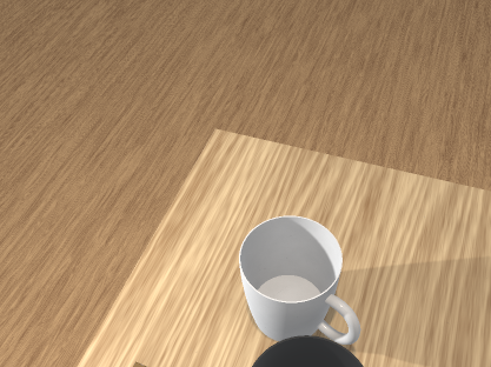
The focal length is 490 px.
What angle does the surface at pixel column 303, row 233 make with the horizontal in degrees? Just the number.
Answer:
88
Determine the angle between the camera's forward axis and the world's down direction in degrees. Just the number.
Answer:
41
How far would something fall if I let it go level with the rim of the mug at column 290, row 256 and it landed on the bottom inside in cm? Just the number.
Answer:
9
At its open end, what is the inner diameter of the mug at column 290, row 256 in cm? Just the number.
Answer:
9
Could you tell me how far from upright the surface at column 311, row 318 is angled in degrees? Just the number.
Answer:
4
